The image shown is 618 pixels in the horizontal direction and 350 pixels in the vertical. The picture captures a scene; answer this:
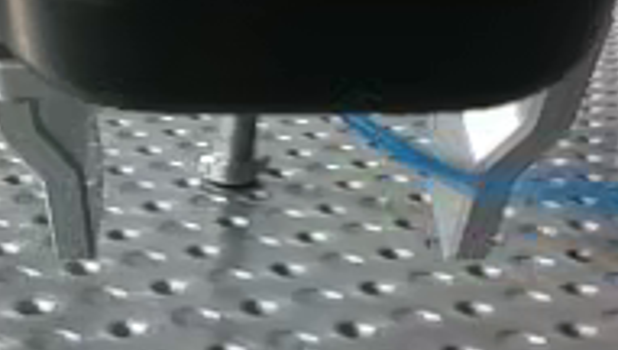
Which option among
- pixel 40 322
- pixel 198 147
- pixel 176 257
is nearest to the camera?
pixel 40 322

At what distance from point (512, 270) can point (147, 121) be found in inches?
5.39

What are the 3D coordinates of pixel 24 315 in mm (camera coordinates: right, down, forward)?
(-55, 27, 185)

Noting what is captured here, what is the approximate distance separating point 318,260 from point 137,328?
5.1 centimetres

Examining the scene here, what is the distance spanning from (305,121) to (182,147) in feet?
0.168

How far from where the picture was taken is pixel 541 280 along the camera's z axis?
0.225 m

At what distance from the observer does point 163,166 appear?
0.274 meters

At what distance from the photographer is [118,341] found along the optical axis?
18.0 cm

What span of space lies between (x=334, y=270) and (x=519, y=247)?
4.9 centimetres

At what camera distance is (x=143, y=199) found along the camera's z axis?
247 millimetres

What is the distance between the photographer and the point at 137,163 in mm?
274

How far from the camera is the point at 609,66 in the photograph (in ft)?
1.456

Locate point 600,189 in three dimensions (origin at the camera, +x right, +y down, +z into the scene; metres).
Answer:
(0.081, 0.004, 0.286)

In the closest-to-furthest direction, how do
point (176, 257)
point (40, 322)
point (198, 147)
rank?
point (40, 322) → point (176, 257) → point (198, 147)

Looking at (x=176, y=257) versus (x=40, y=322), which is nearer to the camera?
(x=40, y=322)

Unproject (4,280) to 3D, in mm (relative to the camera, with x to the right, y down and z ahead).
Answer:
(-64, 22, 200)

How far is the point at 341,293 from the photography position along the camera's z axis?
0.208 m

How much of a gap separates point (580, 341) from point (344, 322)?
0.150ft

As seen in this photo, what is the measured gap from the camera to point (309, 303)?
0.202m

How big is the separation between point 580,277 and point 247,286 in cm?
7.6

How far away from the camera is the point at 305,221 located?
24.4 centimetres
